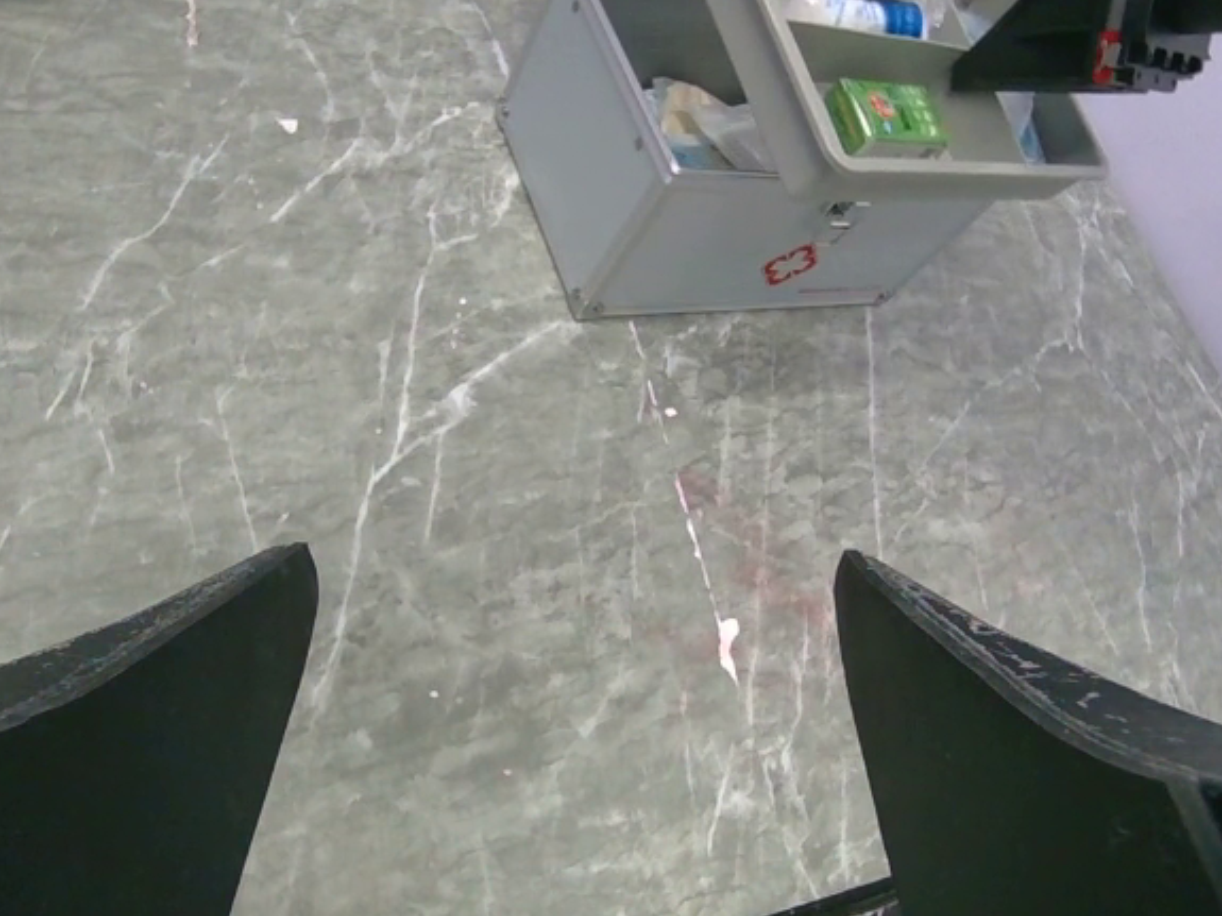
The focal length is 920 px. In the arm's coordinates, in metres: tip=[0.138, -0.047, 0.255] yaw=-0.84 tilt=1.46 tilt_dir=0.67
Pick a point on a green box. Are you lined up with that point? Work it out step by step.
Green box: at (885, 115)
Going straight down, the gripper lands at: (304, 826)
Gap right in the image ≈ 0.175 m
Gap up in the image ≈ 0.292 m
Image right, in the arm's axes = (cos(yaw), sin(yaw)) = (cos(-0.84), sin(-0.84)) = (0.667, -0.745)
Image up, in the arm's axes = (-sin(yaw), cos(yaw)) = (0.745, 0.667)
Move = gap right × image right + gap up × image up = 0.175 × (0.667, -0.745) + 0.292 × (0.745, 0.667) = (0.334, 0.064) m
New position = tip + move = (0.138, -0.047) + (0.334, 0.064) = (0.472, 0.017) m
Length of the move = √(0.334² + 0.064²) = 0.340 m
Lined up (within 0.02 m)? 0.340 ≥ 0.02, so no
